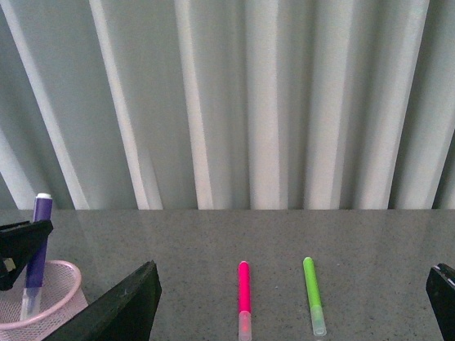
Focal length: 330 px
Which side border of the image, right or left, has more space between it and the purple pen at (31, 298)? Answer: right
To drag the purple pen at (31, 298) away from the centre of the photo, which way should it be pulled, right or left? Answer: left
